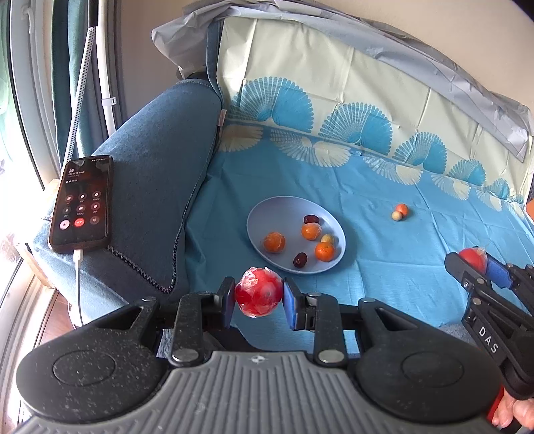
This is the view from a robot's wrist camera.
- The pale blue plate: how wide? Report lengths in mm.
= 201
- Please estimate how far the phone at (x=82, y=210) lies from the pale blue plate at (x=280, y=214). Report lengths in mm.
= 384
